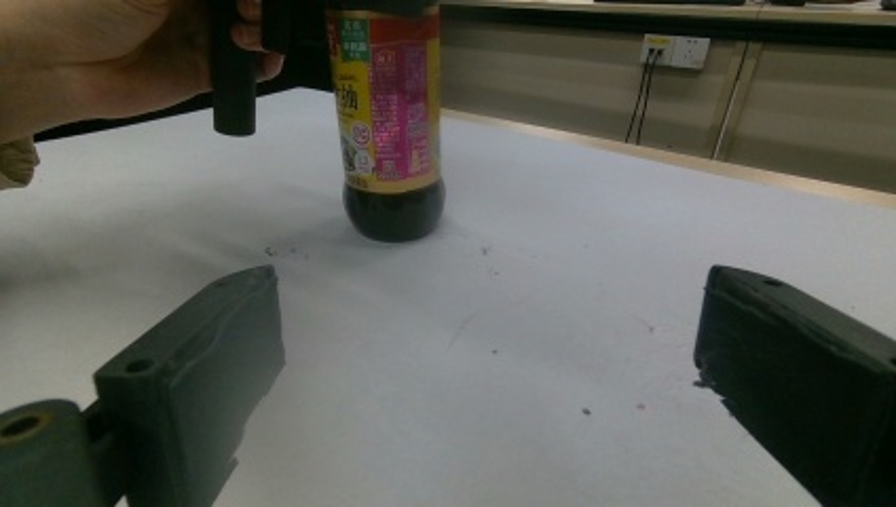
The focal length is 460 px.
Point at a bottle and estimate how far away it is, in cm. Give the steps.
Location: (389, 117)
Opposite edges: (338, 122), (438, 119)
Span in pixels = sqrt((438 - 338)**2 + (122 - 119)**2) = 100 px
True span ~ 5.6 cm
Distance = focal length * true span / span in pixels = 460 * 5.6 / 100 = 25.8 cm
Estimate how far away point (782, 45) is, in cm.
117.0
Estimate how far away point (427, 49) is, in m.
0.241
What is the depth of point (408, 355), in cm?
20.5
